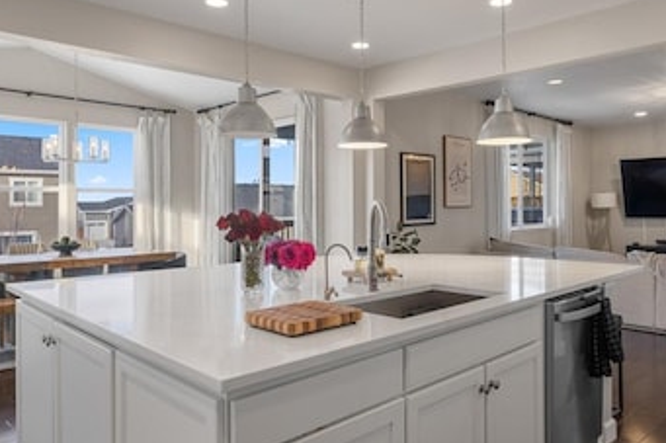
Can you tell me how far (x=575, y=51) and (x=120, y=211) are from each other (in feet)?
20.6

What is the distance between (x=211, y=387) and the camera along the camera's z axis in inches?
47.2

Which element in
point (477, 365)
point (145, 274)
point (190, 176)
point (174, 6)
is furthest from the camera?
point (190, 176)

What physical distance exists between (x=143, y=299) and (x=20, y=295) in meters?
0.61

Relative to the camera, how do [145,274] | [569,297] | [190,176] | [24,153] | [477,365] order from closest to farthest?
[477,365], [569,297], [145,274], [24,153], [190,176]

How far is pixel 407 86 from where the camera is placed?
5028 mm

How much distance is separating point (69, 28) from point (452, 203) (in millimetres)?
4397

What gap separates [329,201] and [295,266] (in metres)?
3.72

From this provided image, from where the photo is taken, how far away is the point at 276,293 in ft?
7.53

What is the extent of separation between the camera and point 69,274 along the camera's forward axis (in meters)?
5.33

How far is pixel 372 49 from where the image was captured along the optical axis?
4.74 m

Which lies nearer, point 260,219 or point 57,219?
point 260,219

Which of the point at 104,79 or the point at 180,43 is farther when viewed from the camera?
the point at 104,79

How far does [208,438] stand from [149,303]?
3.10 ft

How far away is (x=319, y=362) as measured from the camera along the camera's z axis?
137 cm

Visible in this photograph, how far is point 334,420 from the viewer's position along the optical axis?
1441mm

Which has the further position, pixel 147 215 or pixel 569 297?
pixel 147 215

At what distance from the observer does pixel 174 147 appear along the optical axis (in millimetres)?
7993

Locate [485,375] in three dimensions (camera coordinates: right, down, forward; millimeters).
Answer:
(561, 563, 1930)

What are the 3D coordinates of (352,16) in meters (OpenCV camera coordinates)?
(0.15, -1.53, 3.89)

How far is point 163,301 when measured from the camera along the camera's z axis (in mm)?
2133

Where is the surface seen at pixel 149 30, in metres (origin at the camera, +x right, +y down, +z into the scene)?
(-1.37, -1.44, 3.99)

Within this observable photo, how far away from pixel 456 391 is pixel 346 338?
0.54 meters
